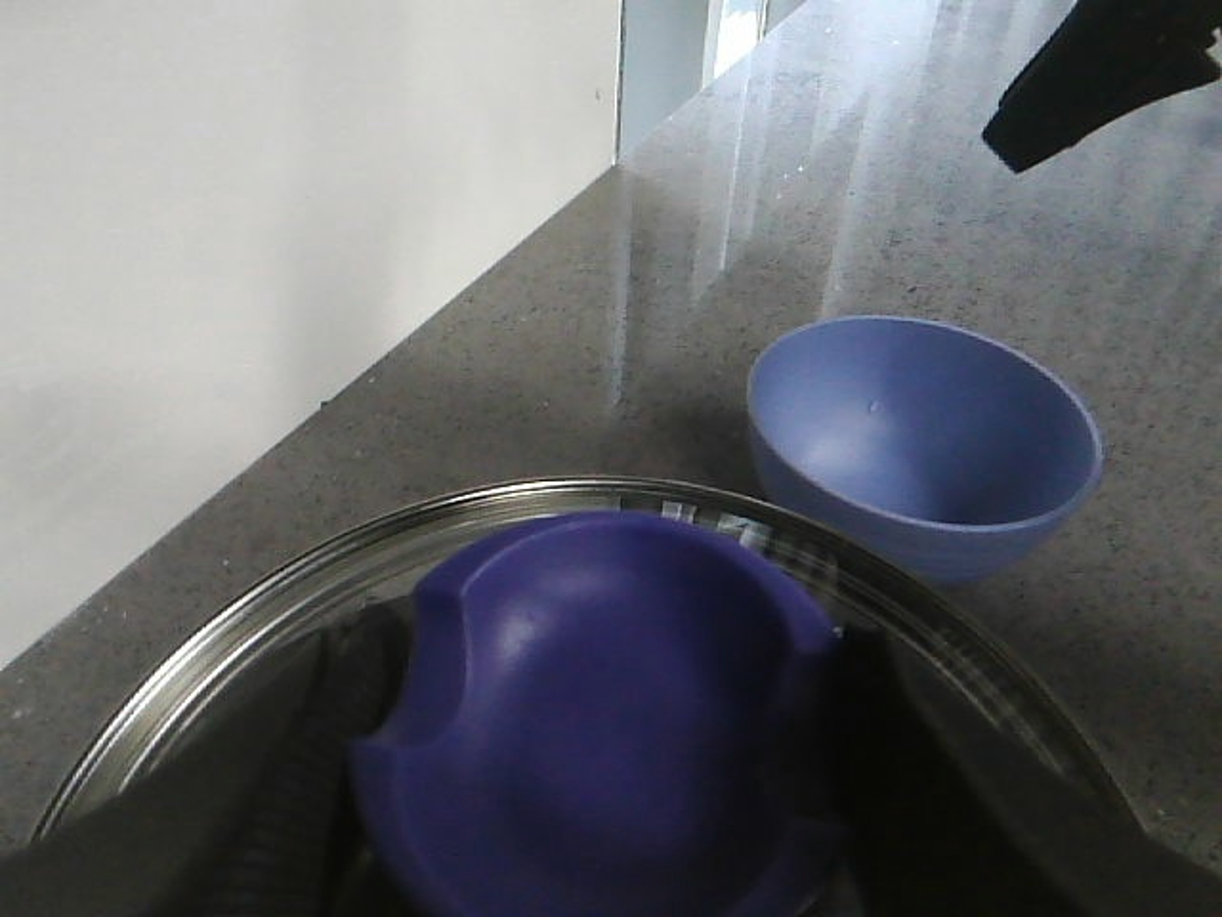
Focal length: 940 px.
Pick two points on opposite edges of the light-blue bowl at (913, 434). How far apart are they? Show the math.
Real size ≈ 14.7 cm
Edge pixels: (759, 357), (1070, 515)
Size in pixels = √((1070 − 759)² + (515 − 357)²) = 349 px
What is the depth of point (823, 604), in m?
0.21
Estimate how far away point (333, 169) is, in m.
0.45
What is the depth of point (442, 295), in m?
0.57
